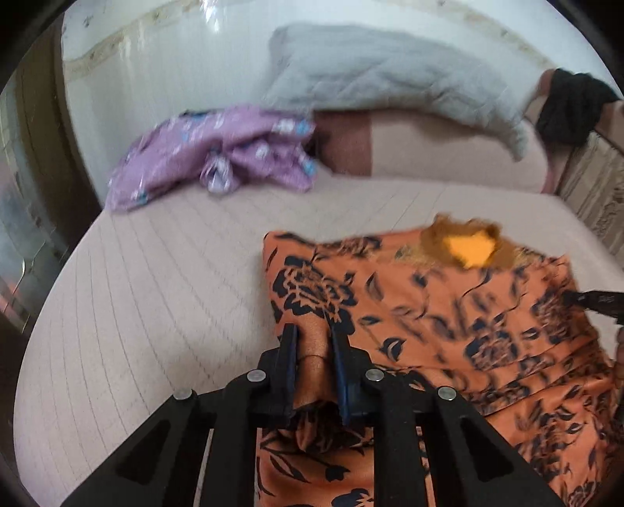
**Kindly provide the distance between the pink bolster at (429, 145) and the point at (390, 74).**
17.7 cm

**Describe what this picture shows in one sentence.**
Black gripper jaws hold a piece of orange fabric with dark floral patterns over a pale quilted bed, with a crumpled purple cloth and some pillows lying further back.

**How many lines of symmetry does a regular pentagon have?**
Five

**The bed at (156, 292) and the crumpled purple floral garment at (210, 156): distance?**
22.8 cm

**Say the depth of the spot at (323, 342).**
10.9 cm

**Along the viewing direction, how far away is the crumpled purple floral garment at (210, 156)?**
32.9 cm

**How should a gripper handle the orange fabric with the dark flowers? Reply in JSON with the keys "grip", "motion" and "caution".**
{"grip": "pinch a fold of the fabric gently but firmly", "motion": "lift and move it slowly, keeping it smooth", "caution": "avoid pulling hard, which could stretch or tear the cloth"}

